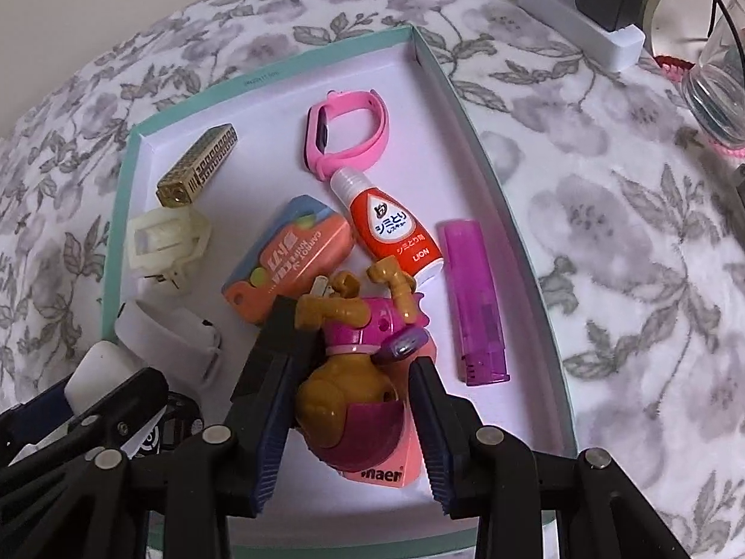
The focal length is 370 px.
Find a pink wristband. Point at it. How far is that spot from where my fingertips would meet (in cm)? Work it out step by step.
Where the fingertips would meet: pixel (351, 369), depth ≈ 12.9 cm
Pink wristband: pixel (323, 164), depth ≈ 20.0 cm
Ahead = object depth − fingertip depth = 20.0 − 12.9 = 7.1 cm
Right of the fingertips ≈ -1.5 cm
Down from the fingertips ≈ -9.3 cm
Distance = √(ahead² + right² + down²) = √(7.1² + (-1.5)² + (-9.3)²) = 11.8 cm
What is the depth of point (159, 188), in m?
0.19
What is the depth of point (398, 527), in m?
0.14
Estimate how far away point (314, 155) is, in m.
0.20
